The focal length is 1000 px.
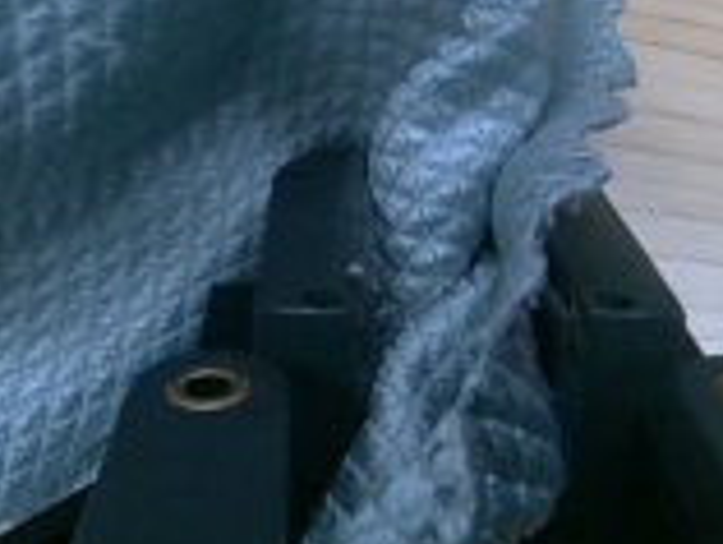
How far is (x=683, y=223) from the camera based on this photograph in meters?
0.124

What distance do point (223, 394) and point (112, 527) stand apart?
0.055 feet

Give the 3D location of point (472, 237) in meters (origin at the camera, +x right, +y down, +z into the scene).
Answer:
(0.010, -0.003, 0.092)

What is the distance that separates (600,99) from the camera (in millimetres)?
96

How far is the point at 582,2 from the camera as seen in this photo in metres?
0.098

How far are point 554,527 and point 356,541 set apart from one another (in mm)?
18

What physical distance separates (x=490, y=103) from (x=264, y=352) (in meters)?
0.032

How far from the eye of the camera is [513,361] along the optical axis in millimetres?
84

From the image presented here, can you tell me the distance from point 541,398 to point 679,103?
6.3 cm

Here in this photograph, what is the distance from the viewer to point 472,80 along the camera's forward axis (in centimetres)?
9.1

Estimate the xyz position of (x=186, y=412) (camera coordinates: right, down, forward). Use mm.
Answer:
(-12, 10, 72)

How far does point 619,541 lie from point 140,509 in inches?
1.63

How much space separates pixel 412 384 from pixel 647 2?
8.0cm

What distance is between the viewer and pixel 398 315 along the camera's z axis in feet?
0.295

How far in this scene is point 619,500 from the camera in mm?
83

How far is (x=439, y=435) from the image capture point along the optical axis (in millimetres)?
77

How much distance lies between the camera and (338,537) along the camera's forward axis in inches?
2.99

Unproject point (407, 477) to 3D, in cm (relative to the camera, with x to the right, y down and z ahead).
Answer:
(0.3, 1.5, 7.7)
